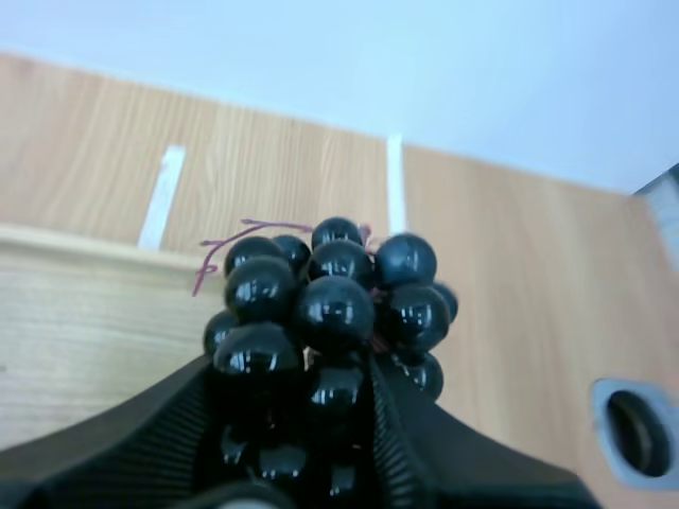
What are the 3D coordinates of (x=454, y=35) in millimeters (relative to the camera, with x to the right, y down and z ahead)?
(74, -146, 267)

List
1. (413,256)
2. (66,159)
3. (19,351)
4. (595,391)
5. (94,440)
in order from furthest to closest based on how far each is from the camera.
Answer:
(595,391) → (66,159) → (19,351) → (413,256) → (94,440)

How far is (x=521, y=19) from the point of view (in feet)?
0.837

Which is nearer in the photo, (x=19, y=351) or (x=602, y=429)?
(x=19, y=351)

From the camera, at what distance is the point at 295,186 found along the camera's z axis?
0.299m

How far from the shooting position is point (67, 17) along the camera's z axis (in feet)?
0.870

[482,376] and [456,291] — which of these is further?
[456,291]

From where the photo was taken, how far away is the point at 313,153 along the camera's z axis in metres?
0.318

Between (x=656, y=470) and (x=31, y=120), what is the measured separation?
474 millimetres

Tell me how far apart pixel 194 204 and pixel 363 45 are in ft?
0.509

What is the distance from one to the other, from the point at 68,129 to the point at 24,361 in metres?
0.157

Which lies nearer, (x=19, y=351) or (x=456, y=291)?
(x=19, y=351)

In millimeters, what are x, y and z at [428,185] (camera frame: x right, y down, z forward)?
(70, -60, 335)

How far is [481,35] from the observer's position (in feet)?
0.870

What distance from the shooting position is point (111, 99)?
291 millimetres

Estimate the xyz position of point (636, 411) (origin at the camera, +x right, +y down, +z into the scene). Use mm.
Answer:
(209, 109, 289)

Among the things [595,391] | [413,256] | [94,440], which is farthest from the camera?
[595,391]

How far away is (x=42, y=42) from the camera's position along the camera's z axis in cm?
28.2

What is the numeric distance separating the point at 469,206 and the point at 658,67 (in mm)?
155

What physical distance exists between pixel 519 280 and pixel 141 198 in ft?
0.904

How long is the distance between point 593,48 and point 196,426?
0.322 m

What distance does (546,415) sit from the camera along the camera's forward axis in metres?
0.269

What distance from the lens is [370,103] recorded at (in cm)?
31.8
